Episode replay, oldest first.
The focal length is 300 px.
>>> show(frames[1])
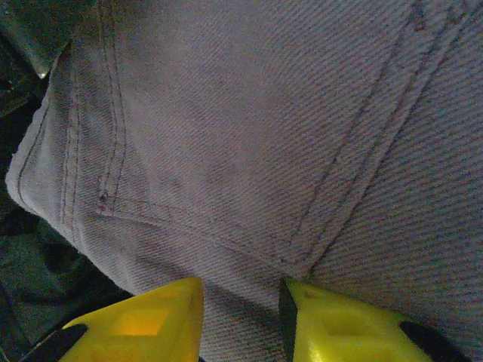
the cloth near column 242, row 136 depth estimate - 8.9 centimetres
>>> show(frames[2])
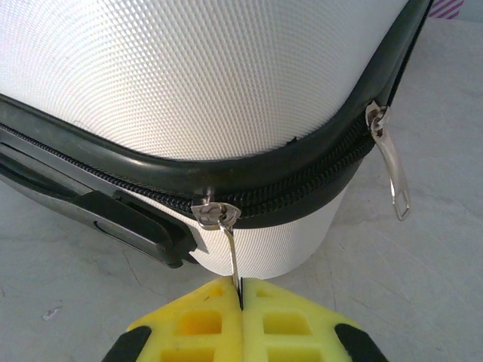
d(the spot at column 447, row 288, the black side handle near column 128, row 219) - 17.5 centimetres
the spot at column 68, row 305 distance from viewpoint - 17.9 centimetres
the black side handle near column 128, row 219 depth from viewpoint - 10.9 centimetres
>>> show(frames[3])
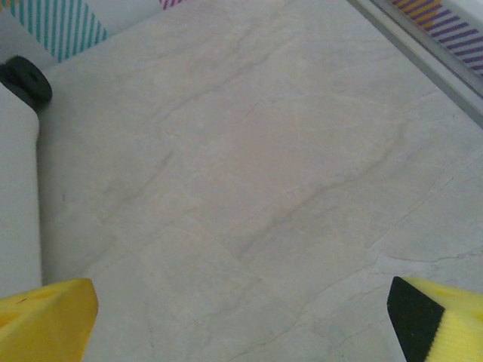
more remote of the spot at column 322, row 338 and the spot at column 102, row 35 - The spot at column 102, row 35
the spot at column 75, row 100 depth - 37.5 centimetres
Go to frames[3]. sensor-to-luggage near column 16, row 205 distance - 25.1 centimetres
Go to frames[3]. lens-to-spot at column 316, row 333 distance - 19.3 centimetres
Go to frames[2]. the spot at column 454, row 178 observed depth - 21.9 centimetres
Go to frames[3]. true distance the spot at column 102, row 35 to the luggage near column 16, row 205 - 29.1 centimetres
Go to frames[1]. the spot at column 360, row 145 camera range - 7.3 centimetres
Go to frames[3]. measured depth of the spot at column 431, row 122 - 23.8 centimetres
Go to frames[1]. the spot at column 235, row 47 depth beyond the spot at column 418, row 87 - 2.2 centimetres
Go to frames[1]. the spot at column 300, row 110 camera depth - 7.8 centimetres
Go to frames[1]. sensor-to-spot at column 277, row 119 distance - 8.2 centimetres
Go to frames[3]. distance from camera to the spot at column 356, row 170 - 23.6 centimetres
